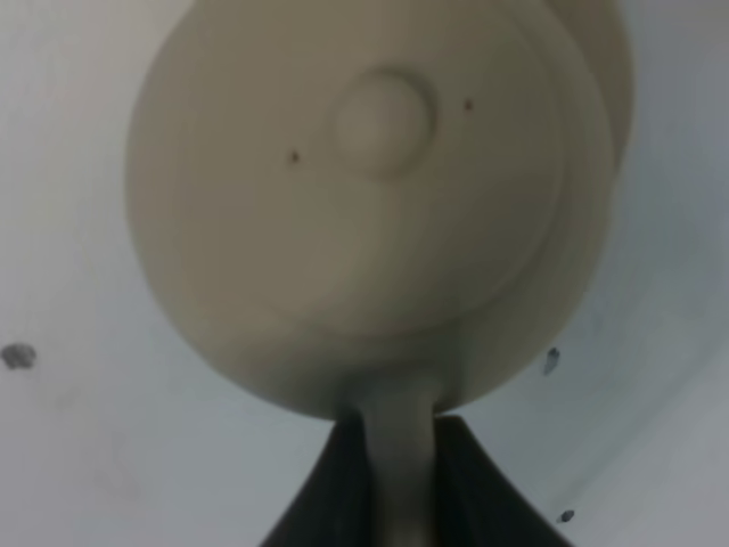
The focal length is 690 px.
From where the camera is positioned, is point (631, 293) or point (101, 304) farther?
point (631, 293)

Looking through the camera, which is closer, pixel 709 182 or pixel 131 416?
pixel 131 416

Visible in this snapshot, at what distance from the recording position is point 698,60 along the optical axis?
0.707 ft

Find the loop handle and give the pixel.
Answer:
[393,457]

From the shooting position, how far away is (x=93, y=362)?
188 millimetres

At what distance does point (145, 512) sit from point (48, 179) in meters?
0.103

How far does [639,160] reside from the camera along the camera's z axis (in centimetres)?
22.1

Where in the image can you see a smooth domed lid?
[376, 171]

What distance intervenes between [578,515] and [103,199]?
21.1 centimetres

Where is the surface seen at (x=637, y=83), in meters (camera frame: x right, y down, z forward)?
(0.081, -0.057, 0.209)

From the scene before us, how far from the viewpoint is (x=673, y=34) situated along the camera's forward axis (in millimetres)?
209

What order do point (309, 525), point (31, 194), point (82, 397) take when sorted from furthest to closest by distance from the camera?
point (82, 397), point (31, 194), point (309, 525)

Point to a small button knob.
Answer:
(384, 117)

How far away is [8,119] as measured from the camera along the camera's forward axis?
162 mm

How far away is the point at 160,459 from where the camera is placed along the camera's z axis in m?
0.205

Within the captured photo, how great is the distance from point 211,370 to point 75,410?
0.037 meters

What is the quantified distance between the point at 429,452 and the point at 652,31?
0.527ft

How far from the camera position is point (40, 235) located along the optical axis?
17.3cm

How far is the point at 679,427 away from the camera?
27.4cm

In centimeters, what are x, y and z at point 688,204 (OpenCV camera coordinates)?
(10.8, -2.4, 23.5)
